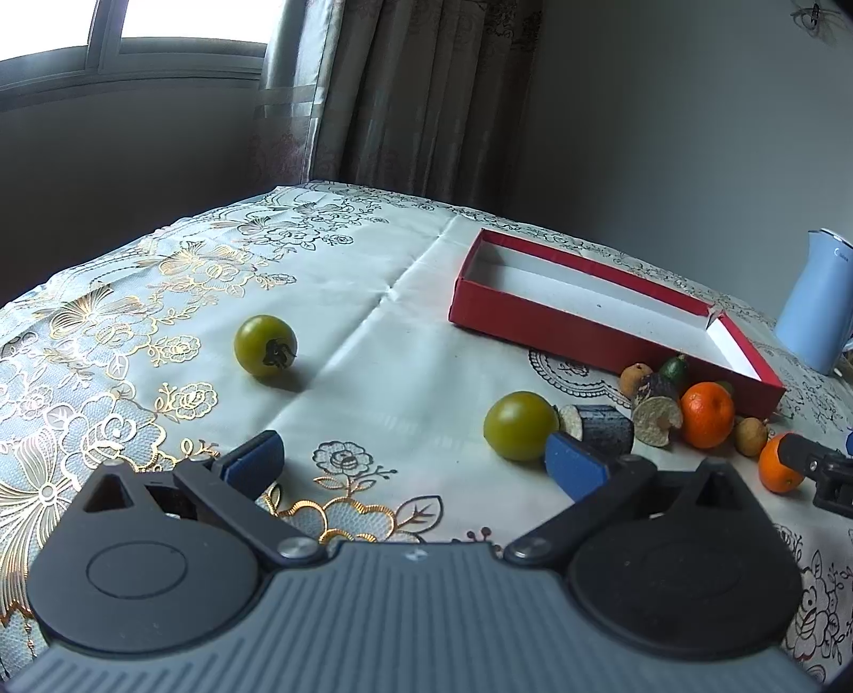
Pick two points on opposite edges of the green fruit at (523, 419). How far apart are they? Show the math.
True size ~ 3.2 cm
Edge pixels: (502, 456), (538, 395)
Apparent size = sqrt((538 - 502)**2 + (456 - 395)**2) = 71 px
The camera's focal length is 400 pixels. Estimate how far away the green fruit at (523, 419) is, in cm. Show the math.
Depth = focal length * true size / apparent size = 400 * 3.2 / 71 = 18.0 cm
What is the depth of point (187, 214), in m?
0.698
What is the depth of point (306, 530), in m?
0.126
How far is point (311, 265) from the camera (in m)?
0.336
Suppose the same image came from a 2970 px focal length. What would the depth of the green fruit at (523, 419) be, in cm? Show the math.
Depth = focal length * true size / apparent size = 2970 * 3.2 / 71 = 133.9 cm
